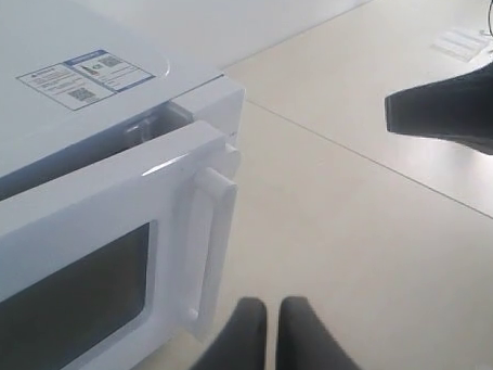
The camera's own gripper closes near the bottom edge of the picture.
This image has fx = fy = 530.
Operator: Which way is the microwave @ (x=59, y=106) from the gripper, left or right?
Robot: Pretty sure it's left.
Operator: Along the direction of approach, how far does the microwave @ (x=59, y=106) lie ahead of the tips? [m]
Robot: Something like 0.290 meters.
